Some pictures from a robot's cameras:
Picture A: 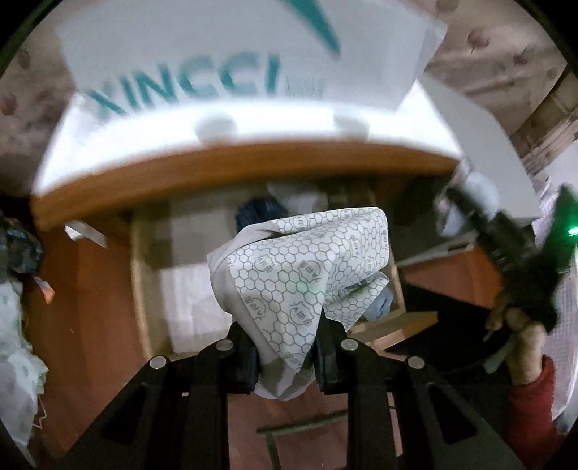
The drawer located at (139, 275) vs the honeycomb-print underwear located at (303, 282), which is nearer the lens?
The honeycomb-print underwear.

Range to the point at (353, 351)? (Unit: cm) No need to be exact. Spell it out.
Seven centimetres.

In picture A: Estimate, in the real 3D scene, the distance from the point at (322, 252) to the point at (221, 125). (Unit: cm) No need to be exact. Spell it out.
Twelve centimetres.

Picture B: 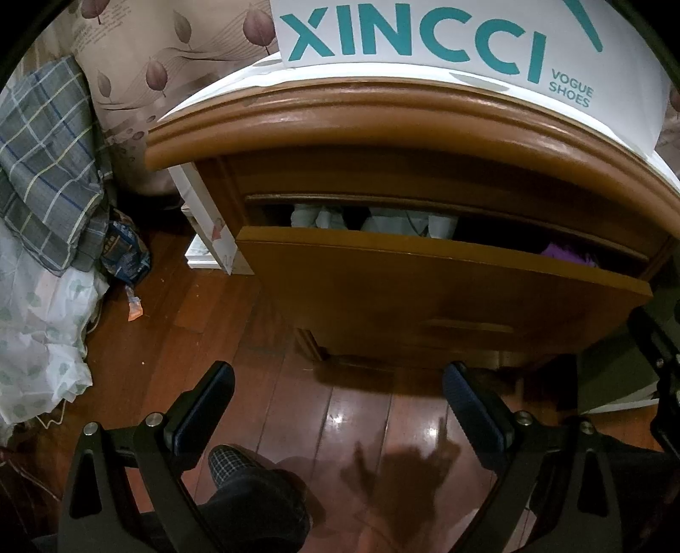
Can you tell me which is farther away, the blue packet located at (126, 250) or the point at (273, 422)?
The blue packet located at (126, 250).

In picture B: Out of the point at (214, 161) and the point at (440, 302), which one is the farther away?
The point at (440, 302).

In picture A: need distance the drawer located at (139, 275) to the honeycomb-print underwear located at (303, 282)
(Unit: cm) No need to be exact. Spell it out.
Twenty-six centimetres.

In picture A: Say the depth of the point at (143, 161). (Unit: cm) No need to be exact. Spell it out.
Thirteen centimetres.

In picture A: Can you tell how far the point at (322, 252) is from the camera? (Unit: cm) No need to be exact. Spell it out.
Ten centimetres.

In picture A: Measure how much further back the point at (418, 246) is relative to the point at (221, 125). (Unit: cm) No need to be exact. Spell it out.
Twenty-eight centimetres.

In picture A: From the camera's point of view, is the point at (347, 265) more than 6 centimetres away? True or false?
True.

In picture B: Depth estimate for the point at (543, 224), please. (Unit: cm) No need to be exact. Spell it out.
Fourteen centimetres.

